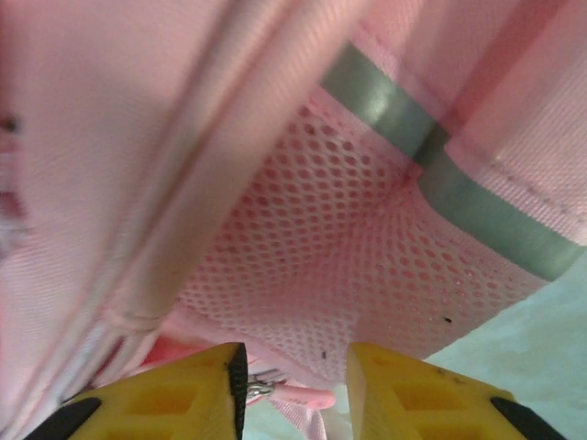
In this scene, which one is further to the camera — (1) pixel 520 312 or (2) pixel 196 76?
(1) pixel 520 312

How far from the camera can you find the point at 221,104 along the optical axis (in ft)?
0.22

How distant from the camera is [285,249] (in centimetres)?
9.4

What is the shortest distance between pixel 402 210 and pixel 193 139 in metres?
0.05

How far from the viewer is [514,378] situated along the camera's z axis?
0.15m

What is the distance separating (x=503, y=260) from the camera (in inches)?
3.14

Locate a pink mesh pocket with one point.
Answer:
(348, 247)

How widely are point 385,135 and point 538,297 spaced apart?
108 mm

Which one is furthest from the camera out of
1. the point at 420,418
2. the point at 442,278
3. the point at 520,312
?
the point at 520,312

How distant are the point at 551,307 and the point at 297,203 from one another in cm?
11.8

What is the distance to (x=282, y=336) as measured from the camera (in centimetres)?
10.3

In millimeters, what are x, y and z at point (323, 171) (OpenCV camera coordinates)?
(7, -12, 83)

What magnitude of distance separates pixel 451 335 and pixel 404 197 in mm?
40

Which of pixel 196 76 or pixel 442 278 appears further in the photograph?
pixel 442 278

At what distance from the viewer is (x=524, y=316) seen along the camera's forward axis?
0.14 metres

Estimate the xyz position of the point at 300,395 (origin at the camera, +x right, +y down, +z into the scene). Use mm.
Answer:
(3, 73, 152)

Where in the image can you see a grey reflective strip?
(477, 206)

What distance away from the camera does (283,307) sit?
0.10 metres

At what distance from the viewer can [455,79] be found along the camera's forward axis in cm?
7.6
